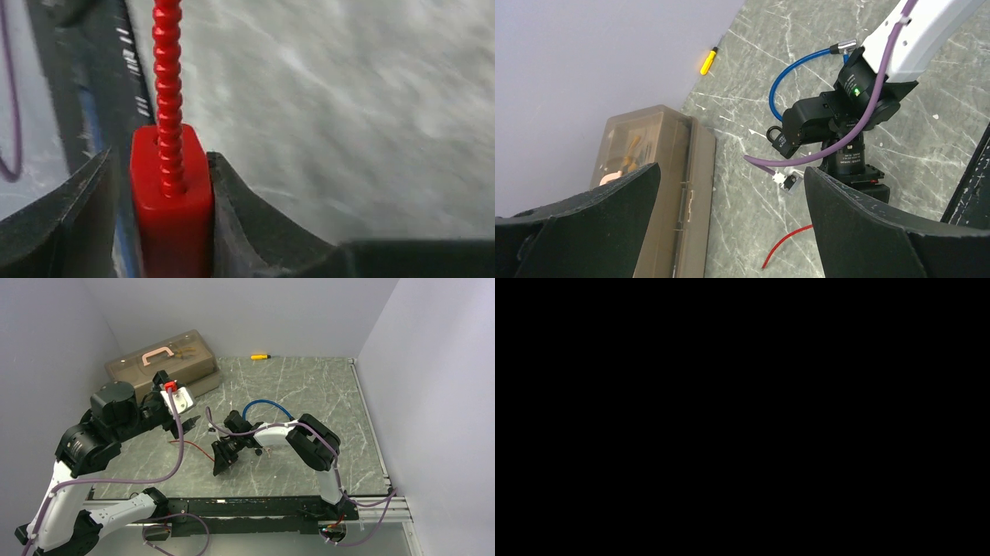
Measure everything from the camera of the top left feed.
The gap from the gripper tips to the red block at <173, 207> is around 4 centimeters.
